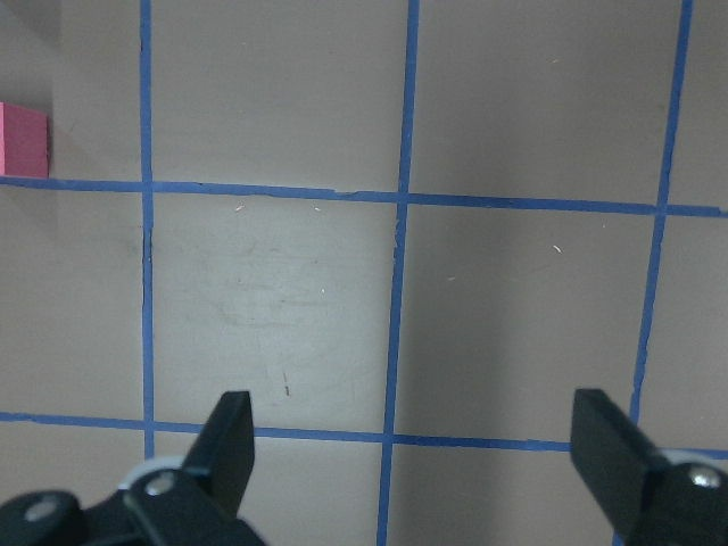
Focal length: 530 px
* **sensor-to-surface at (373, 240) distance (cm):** 50.4
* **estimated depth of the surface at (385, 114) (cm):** 48.7
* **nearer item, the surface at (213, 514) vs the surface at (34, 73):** surface at (213, 514)
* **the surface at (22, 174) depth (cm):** 46.5
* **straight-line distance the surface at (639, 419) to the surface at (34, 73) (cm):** 66.3
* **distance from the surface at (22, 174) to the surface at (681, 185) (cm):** 59.5
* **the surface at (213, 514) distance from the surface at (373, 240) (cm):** 42.4
